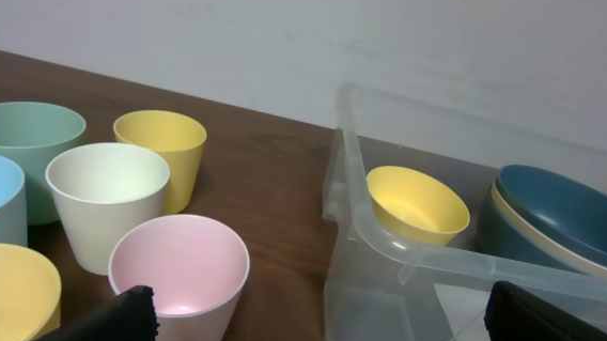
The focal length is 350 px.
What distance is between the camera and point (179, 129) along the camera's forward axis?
0.349m

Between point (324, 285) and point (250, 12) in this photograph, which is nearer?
point (324, 285)

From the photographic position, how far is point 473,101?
58.2 centimetres

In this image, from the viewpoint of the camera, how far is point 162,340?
18.5 centimetres

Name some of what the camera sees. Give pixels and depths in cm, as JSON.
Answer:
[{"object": "plain white wall", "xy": [237, 40], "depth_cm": 54.9}]

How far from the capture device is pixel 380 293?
0.693 feet

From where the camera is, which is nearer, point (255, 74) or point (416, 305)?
point (416, 305)

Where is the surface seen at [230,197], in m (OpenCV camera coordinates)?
(-0.082, 0.030, 0.395)

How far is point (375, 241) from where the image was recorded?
18.1 centimetres

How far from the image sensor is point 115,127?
11.91 inches

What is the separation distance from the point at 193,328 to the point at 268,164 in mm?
306

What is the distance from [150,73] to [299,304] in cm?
46.8

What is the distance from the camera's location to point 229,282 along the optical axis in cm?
22.6

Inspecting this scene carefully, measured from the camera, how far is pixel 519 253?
32.9 centimetres

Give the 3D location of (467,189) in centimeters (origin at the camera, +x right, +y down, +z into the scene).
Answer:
(22.0, 2.6, 45.7)

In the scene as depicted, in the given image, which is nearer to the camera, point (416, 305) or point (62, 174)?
point (416, 305)

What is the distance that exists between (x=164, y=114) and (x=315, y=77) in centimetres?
29.4

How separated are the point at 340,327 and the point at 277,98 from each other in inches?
16.83
